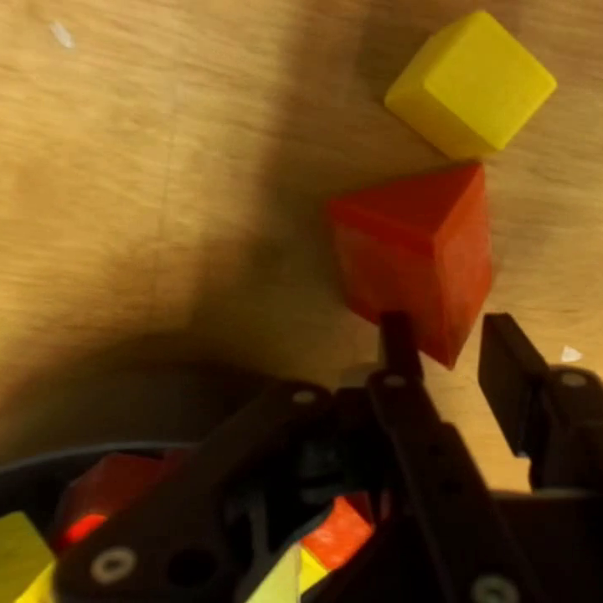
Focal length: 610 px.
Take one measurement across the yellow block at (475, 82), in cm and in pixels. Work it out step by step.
Physical span ~ 3.4 cm
Opposite edges: (426, 139), (514, 39)
Span in pixels = sqrt((514 - 426)**2 + (139 - 39)**2) = 133 px
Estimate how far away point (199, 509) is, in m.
0.09
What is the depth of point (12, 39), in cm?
14.8
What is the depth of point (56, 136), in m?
0.16
